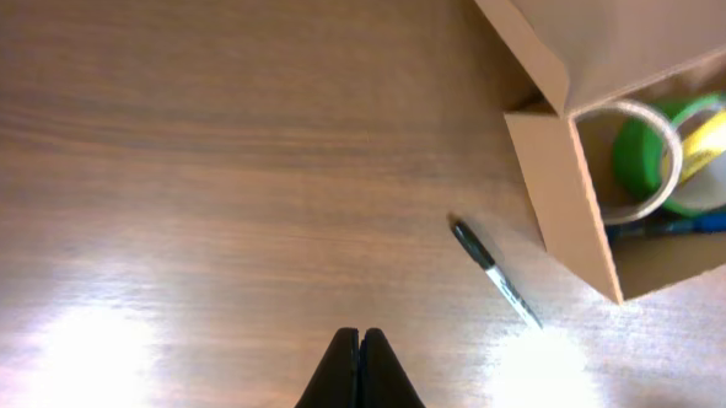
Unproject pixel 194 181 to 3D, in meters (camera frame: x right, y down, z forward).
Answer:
(-0.141, -0.019, 0.336)

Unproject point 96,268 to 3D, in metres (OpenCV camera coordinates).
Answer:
(-0.236, 0.057, 0.353)

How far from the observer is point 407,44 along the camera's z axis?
312mm

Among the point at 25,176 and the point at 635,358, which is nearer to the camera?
the point at 25,176

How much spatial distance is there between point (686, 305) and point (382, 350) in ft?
1.400

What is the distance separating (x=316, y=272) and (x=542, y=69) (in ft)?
0.781

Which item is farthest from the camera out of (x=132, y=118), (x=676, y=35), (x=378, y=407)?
(x=132, y=118)

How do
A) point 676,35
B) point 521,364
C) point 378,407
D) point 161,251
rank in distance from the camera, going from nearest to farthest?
point 378,407
point 676,35
point 161,251
point 521,364

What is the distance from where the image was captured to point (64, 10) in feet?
0.997

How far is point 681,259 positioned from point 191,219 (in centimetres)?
37.8

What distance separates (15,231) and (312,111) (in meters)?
0.278

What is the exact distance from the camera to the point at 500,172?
337 millimetres

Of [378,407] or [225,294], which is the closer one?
[378,407]

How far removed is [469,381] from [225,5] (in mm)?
395

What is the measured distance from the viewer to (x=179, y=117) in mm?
323

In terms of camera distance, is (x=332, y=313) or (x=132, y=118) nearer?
(x=132, y=118)

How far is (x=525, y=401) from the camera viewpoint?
0.393 m

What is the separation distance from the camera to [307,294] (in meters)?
0.362

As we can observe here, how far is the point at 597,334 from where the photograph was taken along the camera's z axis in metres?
0.376

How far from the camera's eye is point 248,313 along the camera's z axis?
0.366 metres

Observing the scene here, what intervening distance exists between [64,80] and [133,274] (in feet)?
0.551

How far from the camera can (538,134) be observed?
0.276 metres

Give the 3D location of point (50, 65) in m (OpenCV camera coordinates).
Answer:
(-0.244, -0.108, 0.313)
